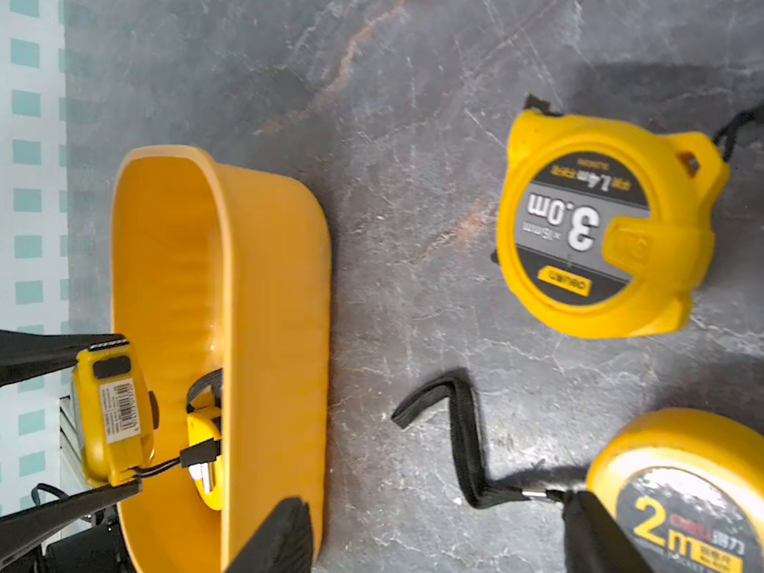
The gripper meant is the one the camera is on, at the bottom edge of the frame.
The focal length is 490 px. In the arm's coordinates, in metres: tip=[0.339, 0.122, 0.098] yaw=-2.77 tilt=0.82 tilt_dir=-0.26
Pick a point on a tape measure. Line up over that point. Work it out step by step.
Tape measure: at (604, 229)
Spot straight below the gripper: (614, 417)
Offset right in the picture: about 0.010 m (measured in the arm's xy plane; from this camera angle, the point appears left of the landing spot)
Offset up in the picture: about 0.057 m
Picture right, in the arm's axes = (cos(yaw), sin(yaw)) = (cos(-2.77), sin(-2.77)) = (-0.932, -0.363)
Picture up, in the arm's axes = (-sin(yaw), cos(yaw)) = (0.363, -0.932)
Move = offset right * picture right + offset up * picture up = 0.010 * (-0.932, -0.363) + 0.057 * (0.363, -0.932) = (0.011, -0.057) m
New position = tip + move = (0.339, 0.122) + (0.011, -0.057) = (0.350, 0.065) m
Length of the move = sqrt(0.011^2 + (-0.057)^2) = 0.058 m
Lined up to begin with (within 0.02 m)? 0.058 >= 0.02, so no
